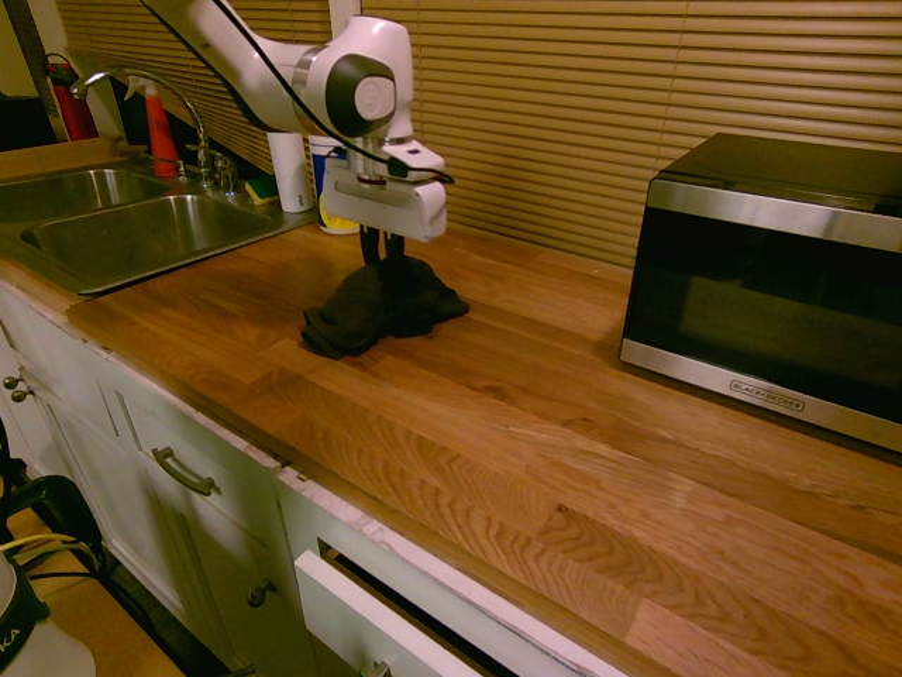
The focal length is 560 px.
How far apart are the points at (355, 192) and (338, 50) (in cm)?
20.8
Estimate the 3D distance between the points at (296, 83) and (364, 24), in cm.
10.8
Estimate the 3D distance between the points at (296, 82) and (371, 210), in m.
0.199
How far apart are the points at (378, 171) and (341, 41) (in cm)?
14.8
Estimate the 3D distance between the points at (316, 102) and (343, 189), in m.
0.194
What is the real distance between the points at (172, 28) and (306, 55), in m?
0.125
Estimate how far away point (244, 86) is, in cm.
60.8
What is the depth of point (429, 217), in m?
0.690
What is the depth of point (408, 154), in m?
0.681
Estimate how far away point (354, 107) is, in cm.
58.5
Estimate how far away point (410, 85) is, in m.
0.676
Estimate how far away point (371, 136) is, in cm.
68.1
